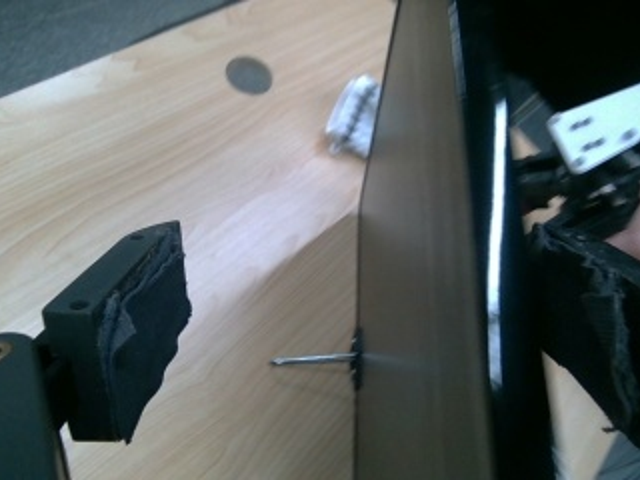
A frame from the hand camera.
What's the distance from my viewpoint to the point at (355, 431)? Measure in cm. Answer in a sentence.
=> From the viewpoint of this photo, the point at (355, 431) is 35.2 cm away.
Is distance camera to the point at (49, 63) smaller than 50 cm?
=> no
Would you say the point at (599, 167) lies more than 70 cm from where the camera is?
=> no
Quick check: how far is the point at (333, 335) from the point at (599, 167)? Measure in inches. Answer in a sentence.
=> A straight line from the point at (333, 335) to the point at (599, 167) would be 9.3 in long.
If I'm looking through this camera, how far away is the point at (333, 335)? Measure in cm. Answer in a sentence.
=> The point at (333, 335) has a depth from the camera of 37.7 cm.
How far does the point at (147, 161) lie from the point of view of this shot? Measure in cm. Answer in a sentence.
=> The range from the camera to the point at (147, 161) is 38.0 cm.
